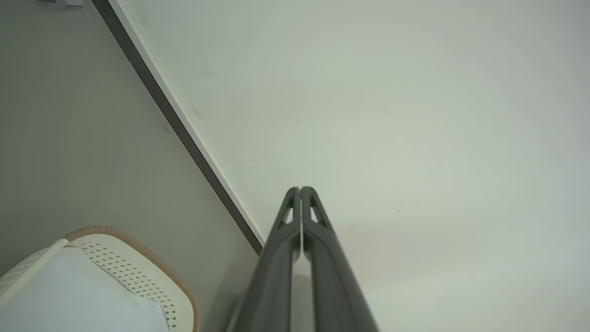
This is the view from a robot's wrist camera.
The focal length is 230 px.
**Can you measure the surface at (307, 43) to the surface at (525, 266) (centimetres)?**
113.9

**Is the surface at (525, 266) more in the foreground than the surface at (469, 55)? Answer yes or no.**
No.

**Estimate the distance from the camera to the surface at (307, 43). Answer in centimetres.**
53.6

